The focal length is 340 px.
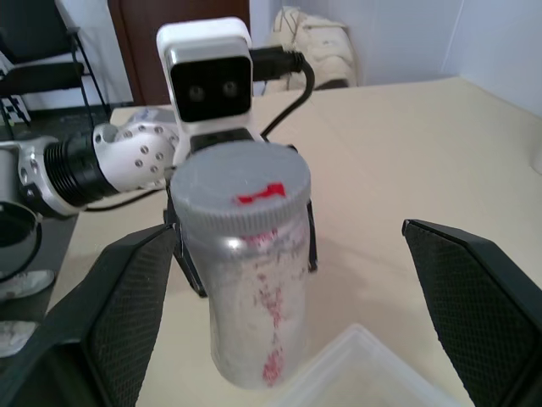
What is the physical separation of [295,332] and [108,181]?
7.36 inches

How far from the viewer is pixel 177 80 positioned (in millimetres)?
156

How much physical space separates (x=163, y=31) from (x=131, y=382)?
0.147 metres

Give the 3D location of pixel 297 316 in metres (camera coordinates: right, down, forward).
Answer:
(0.012, 0.042, 0.121)

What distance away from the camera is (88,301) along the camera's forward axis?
0.061 m

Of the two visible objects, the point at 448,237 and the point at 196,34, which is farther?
the point at 196,34

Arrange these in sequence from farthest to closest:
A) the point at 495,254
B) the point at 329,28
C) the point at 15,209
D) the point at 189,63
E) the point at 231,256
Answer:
the point at 329,28
the point at 15,209
the point at 189,63
the point at 231,256
the point at 495,254

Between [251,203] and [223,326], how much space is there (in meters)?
0.051

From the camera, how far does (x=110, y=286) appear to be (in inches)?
2.52

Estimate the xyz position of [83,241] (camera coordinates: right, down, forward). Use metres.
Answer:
(-0.203, 0.046, 0.376)

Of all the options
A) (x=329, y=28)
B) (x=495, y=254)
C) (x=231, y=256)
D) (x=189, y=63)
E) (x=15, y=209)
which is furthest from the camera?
(x=329, y=28)

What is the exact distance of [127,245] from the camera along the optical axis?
0.252 ft

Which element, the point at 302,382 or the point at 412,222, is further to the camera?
the point at 302,382

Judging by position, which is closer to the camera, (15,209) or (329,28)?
(15,209)

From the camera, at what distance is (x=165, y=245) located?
9.5cm

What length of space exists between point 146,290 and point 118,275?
13 mm

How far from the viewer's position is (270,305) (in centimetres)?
11.0

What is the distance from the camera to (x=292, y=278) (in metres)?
0.107

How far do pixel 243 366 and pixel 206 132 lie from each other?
0.385 ft

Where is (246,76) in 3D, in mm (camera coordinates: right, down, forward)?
(-9, -60, 165)

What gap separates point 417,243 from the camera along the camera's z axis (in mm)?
96

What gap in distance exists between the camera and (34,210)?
0.251m

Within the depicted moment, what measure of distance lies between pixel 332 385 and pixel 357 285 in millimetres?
98
